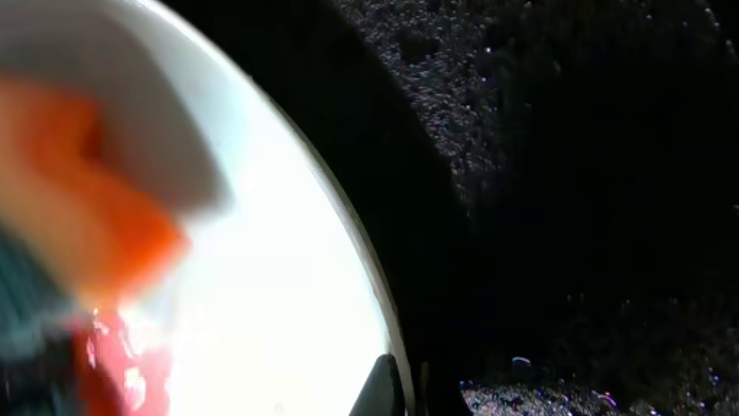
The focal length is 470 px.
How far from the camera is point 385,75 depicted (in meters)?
0.088

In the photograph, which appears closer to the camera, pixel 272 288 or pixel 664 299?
pixel 664 299

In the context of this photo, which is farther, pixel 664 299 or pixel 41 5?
pixel 41 5

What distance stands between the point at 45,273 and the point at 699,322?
0.485 ft

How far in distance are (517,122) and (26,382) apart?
14.5cm

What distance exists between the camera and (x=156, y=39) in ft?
0.328

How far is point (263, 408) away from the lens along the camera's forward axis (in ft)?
0.366

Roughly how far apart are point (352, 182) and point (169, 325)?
0.061 metres

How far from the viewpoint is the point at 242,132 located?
98 mm

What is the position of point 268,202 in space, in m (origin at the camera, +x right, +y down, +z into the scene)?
(-0.021, -0.001, 0.099)

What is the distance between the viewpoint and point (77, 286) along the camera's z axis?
0.122 metres

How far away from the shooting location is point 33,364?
132 millimetres

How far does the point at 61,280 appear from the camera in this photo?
0.405ft

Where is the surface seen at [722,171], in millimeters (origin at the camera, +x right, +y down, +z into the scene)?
(57, -6, 72)

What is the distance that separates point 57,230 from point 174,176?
0.039 metres

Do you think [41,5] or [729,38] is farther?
[41,5]

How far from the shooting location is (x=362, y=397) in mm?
74

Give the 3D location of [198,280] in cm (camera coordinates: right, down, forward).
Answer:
(-3.9, 1.7, 11.0)

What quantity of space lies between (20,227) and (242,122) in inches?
2.80

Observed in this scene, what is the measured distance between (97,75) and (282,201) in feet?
0.171

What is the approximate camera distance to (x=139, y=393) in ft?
0.409
